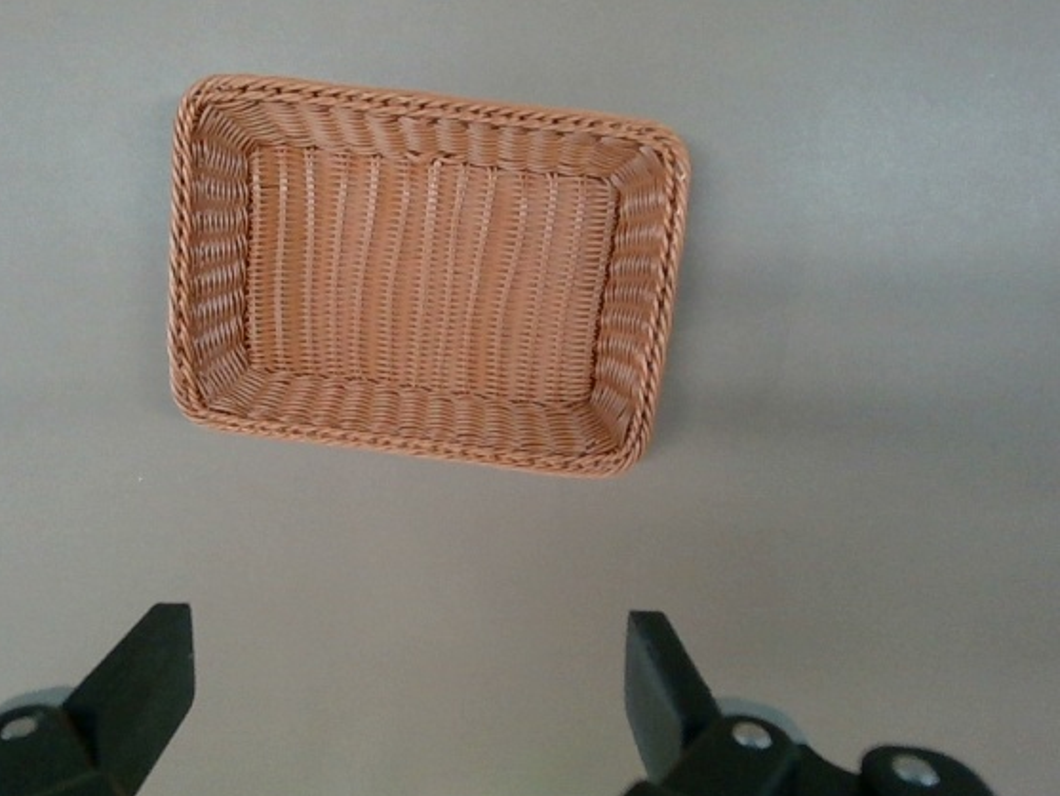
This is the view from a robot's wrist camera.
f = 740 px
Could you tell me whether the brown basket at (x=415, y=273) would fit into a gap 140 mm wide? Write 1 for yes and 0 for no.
0
